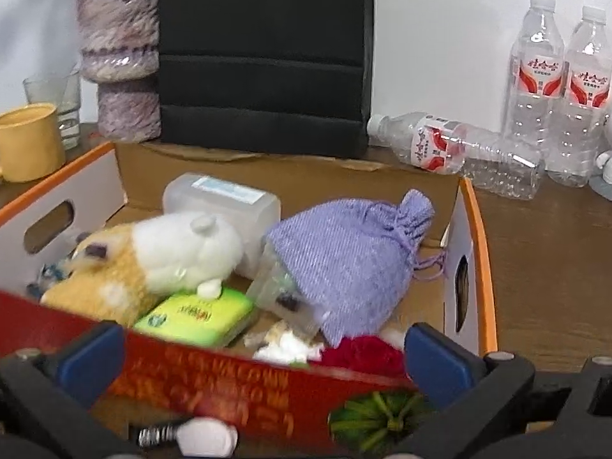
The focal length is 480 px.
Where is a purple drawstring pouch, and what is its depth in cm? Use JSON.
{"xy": [348, 255], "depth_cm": 30.3}
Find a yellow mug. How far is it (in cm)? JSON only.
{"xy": [26, 133], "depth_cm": 51.9}
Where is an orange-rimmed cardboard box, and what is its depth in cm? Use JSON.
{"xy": [118, 182], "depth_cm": 45.6}
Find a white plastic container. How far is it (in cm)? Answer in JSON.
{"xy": [253, 211], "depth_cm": 33.2}
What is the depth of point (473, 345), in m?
0.22
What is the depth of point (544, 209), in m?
0.46
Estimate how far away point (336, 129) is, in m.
0.52
